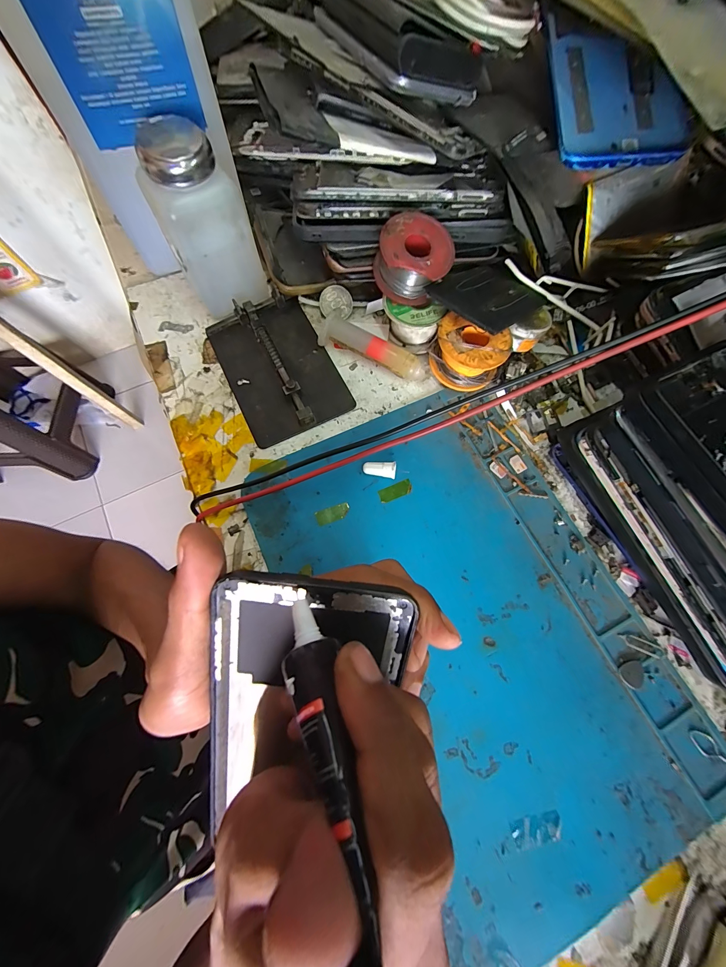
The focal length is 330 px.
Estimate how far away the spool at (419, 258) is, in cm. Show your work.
Edges: (414, 211), (414, 306)
Real size ≈ 6.9 cm
Size in pixels = 306 − 211 = 95 px
Distance = focal length × real size ÷ size in pixels = 330 × 6.9 ÷ 95 = 24.0 cm
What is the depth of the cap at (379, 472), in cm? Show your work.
Edges: (362, 470), (396, 470)
Real size ≈ 2.4 cm
Size in pixels = 396 − 362 = 34 px
Distance = focal length × real size ÷ size in pixels = 330 × 2.4 ÷ 34 = 23.3 cm
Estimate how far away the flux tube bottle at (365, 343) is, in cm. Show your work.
Edges: (320, 327), (425, 370)
Real size ≈ 8.8 cm
Size in pixels = √((425 − 320)² + (370 − 327)²) = 113 px
Distance = focal length × real size ÷ size in pixels = 330 × 8.8 ÷ 113 = 25.7 cm
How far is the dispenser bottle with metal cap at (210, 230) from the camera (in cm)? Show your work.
Edges: (154, 116), (245, 302)
Real size ≈ 14.6 cm
Size in pixels = √((245 − 154)² + (302 − 116)²) = 207 px
Distance = focal length × real size ÷ size in pixels = 330 × 14.6 ÷ 207 = 23.3 cm
